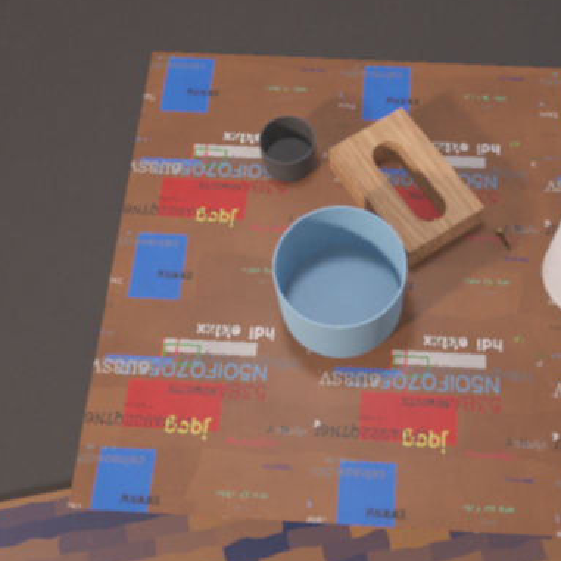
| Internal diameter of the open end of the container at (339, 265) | 0.094 meters |
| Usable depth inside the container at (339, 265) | 0.065 meters |
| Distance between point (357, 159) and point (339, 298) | 0.115 meters |
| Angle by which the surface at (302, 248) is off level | 89° |
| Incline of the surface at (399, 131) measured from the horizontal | 0° |
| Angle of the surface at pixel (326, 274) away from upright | 90° |
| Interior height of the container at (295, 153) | 0.030 meters |
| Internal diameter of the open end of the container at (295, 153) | 0.044 meters |
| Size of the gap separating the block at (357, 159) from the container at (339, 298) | 0.011 meters |
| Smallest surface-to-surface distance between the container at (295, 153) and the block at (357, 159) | 0.012 meters |
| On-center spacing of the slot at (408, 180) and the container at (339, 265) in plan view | 0.107 meters |
